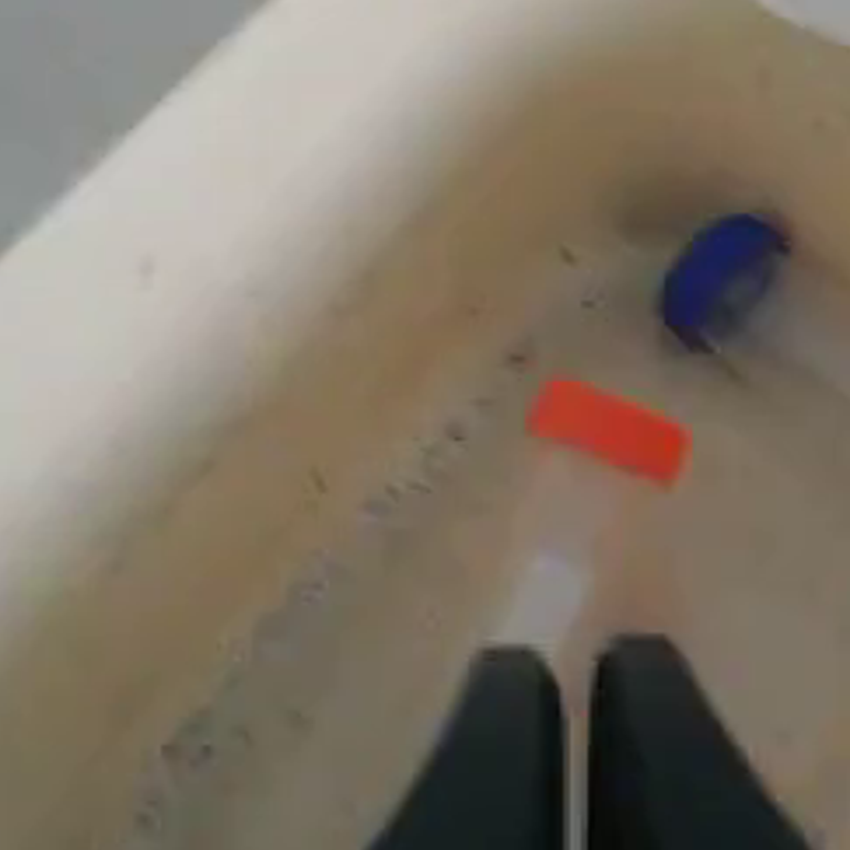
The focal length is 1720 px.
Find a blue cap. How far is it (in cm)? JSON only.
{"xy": [722, 274], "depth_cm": 41.2}
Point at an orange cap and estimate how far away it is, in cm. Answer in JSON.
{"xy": [613, 435], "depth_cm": 41.7}
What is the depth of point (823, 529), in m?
0.404
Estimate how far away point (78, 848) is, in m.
0.372
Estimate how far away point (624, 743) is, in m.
0.100
